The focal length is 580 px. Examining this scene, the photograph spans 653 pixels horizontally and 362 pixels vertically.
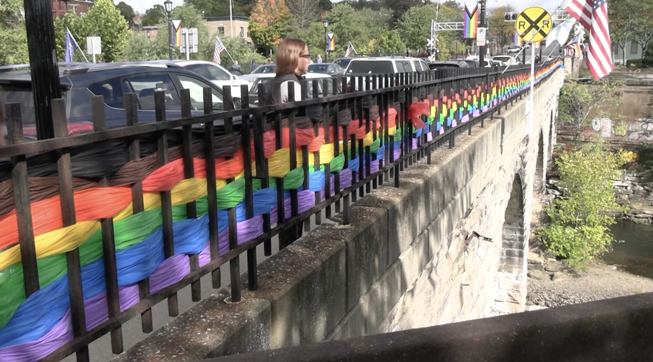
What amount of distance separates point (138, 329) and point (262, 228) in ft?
4.66

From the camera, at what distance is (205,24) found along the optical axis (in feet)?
175

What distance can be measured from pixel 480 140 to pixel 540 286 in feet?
53.1

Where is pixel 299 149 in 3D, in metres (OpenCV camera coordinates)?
(-0.15, -0.18, 3.23)

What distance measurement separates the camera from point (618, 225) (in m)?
33.0

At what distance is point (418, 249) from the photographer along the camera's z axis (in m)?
4.57

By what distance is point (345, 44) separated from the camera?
6128 cm

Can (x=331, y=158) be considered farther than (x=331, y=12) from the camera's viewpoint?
No

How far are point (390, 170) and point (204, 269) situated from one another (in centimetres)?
249

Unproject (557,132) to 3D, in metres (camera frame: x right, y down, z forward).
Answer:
(15.25, -3.23, 38.25)

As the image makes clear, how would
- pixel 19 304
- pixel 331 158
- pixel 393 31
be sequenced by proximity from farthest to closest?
pixel 393 31 → pixel 331 158 → pixel 19 304

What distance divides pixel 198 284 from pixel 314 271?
630mm

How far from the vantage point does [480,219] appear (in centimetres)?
777

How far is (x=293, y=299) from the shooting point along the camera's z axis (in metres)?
2.74

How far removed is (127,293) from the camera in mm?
2135

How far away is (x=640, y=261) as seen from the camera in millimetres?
26812

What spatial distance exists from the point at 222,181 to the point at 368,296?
1.48m

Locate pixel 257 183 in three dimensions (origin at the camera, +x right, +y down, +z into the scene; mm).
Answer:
(-343, 13, 2867)

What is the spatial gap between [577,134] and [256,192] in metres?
38.1

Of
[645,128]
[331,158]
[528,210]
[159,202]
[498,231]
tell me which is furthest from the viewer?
[645,128]

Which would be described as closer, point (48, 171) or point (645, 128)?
point (48, 171)

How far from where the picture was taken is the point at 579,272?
2317 cm

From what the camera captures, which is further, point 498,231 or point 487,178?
point 498,231
